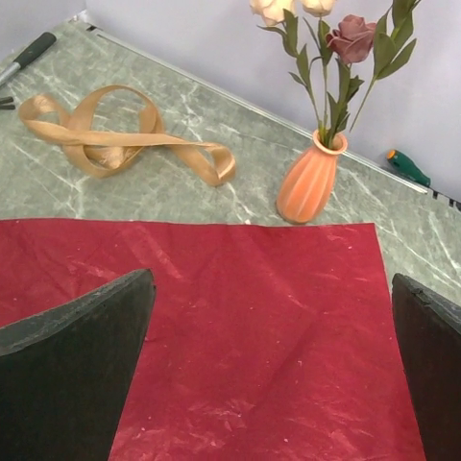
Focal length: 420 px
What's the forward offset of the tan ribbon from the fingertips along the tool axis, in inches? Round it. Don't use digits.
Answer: Twelve inches
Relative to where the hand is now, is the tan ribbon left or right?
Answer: Left
